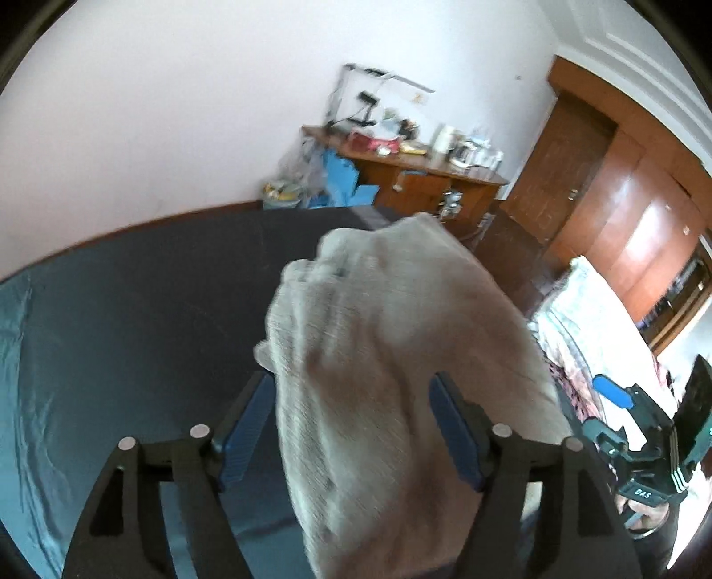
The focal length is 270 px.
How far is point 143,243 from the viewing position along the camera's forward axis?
0.924ft

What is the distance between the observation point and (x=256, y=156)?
50.66 inches

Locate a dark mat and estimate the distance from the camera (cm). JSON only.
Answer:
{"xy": [155, 289], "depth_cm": 25.1}

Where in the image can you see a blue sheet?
(26, 400)

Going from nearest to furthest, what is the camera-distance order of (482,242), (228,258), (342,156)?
1. (228,258)
2. (342,156)
3. (482,242)

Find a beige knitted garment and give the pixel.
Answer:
(391, 333)

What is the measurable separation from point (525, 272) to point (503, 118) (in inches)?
65.75

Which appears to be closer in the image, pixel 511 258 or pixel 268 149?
pixel 268 149

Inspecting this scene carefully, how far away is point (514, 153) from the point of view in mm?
2675

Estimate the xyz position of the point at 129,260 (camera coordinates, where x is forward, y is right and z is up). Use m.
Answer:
(0.260, -0.288, 0.053)

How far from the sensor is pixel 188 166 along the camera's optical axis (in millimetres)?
1079

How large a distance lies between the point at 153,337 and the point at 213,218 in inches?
8.16

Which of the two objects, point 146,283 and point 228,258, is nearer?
point 146,283

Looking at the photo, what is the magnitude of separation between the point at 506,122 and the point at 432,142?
123.8 cm

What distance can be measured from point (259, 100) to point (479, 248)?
2.13 m

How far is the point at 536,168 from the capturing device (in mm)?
2882

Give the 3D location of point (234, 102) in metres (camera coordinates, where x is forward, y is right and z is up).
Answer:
(0.969, -0.583, 0.973)

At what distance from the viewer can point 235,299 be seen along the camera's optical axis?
27.8 cm

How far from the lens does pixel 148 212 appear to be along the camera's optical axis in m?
1.09

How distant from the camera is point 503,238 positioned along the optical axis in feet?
8.96
